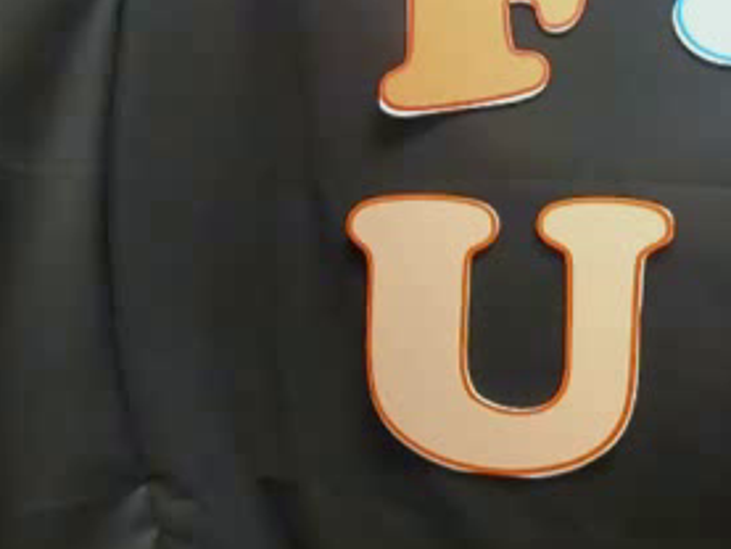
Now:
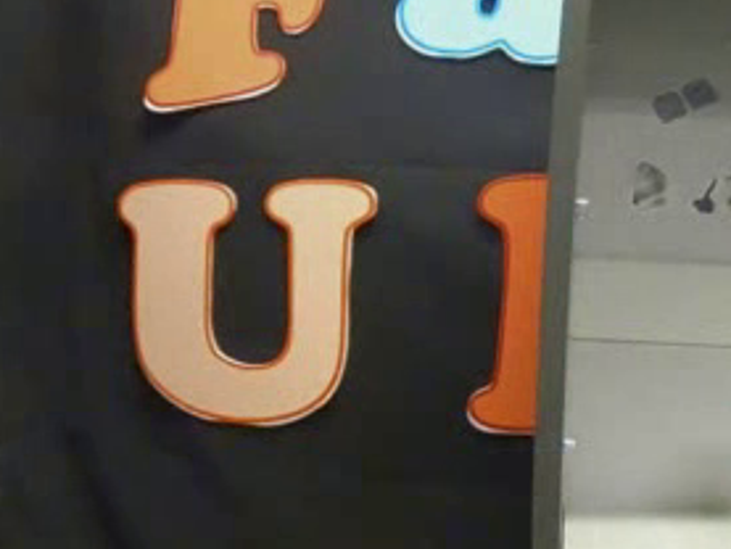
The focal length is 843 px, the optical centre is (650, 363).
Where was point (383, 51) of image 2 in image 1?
[662, 56]
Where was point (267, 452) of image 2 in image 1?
[532, 506]
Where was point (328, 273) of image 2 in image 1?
[615, 304]
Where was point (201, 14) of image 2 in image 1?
[442, 7]
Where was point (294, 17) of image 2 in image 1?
[553, 13]
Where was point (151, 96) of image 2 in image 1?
[388, 98]
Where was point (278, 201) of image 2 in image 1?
[553, 222]
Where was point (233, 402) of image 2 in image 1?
[493, 450]
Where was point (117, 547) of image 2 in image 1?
out of view
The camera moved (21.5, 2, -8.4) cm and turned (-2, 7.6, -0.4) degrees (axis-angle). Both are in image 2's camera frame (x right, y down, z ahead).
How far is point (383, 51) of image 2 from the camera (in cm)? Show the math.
Match in image 1: (662, 56)
Lens distortion: too large to triangulate
Estimated depth ≈ 86.3 cm
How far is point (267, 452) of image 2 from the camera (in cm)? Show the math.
Match in image 1: (532, 506)
Lens distortion: too large to triangulate
Estimated depth ≈ 89.5 cm
